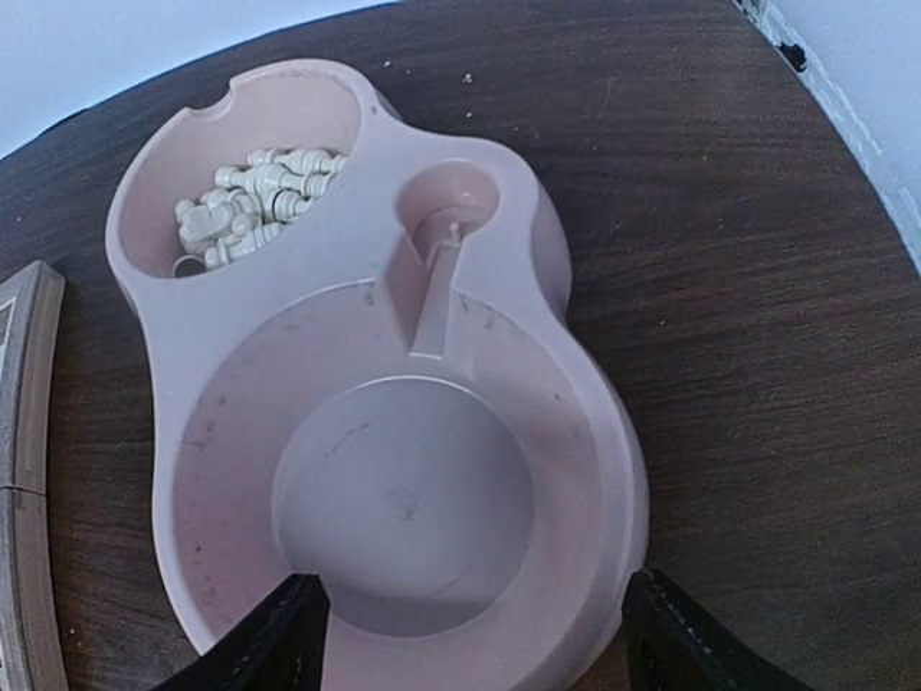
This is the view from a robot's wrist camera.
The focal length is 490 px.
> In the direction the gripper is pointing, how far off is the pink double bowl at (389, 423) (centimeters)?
7.8
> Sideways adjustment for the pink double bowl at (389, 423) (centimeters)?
left 2.9
